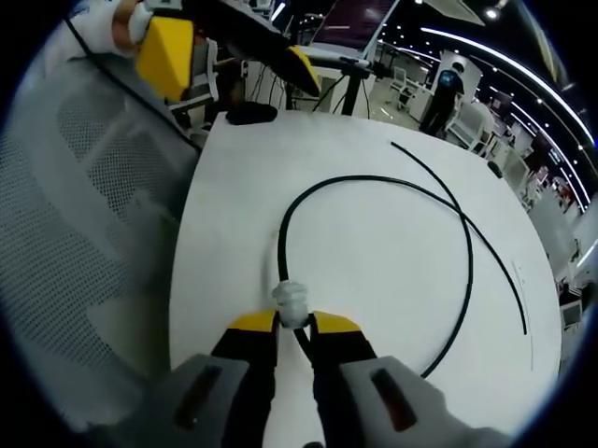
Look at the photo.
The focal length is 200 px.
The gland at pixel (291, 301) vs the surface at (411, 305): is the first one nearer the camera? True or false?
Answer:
True
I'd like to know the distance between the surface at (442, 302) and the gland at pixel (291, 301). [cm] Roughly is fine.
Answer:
~18 cm
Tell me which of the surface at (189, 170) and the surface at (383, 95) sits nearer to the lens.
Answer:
The surface at (189, 170)
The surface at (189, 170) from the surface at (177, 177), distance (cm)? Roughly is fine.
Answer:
~3 cm
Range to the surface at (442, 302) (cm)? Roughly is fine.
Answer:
~17 cm
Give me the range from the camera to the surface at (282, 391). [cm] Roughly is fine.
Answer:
~11 cm
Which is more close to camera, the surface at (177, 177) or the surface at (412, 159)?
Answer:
The surface at (177, 177)
